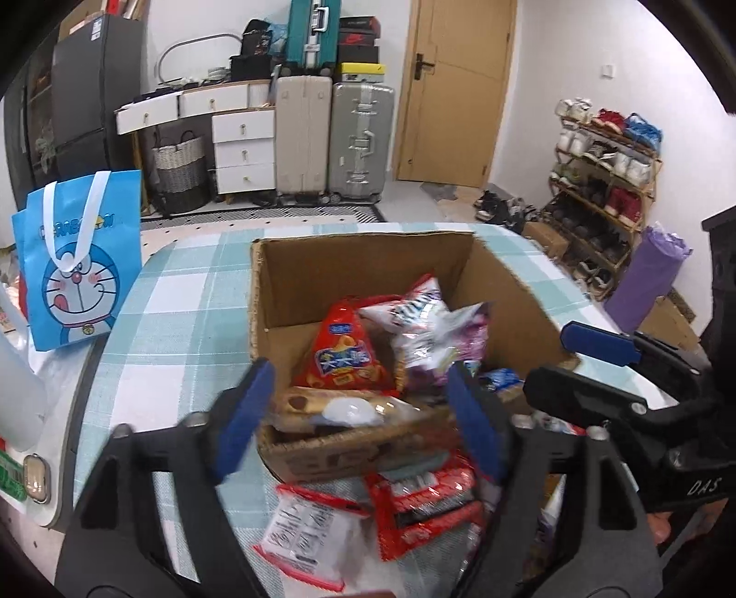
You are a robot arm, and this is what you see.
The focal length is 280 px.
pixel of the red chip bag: (343, 354)
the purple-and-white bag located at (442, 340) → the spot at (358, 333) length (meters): 0.06
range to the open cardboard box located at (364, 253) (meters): 0.23
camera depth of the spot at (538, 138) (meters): 1.63
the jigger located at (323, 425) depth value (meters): Not in the image
